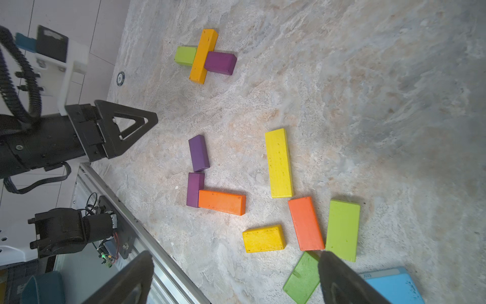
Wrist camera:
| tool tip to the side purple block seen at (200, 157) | 24.3 cm. |
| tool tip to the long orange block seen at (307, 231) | 15.8 cm. |
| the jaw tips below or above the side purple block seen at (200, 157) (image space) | Below. |
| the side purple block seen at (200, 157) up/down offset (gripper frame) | 5.1 cm down. |
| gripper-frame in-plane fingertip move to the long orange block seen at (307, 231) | 9.2 cm right, 8.6 cm down. |
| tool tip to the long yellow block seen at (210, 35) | 36.4 cm. |
